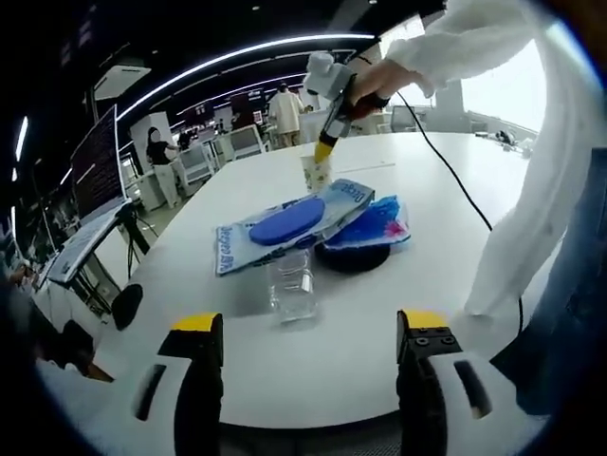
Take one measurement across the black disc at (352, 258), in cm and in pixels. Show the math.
Actual size ≈ 10.0 cm
Edge pixels: (317, 258), (386, 259)
Size in pixels = √((386 - 317)² + (259 - 258)²) = 69 px
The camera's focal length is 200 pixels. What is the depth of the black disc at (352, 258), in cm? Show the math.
Depth = focal length × actual size / size in pixels = 200 × 10.0 / 69 = 29.0 cm
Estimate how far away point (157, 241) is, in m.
0.435
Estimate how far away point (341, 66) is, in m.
0.239
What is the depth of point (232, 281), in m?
0.280
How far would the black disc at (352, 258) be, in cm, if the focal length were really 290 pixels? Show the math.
Depth = focal length × actual size / size in pixels = 290 × 10.0 / 69 = 42.0 cm
